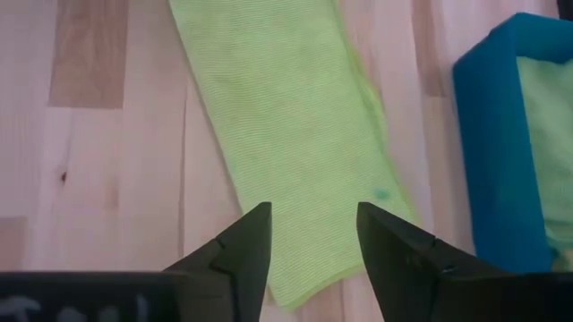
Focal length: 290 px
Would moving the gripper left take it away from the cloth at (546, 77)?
yes
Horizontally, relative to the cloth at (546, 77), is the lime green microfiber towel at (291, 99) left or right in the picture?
left
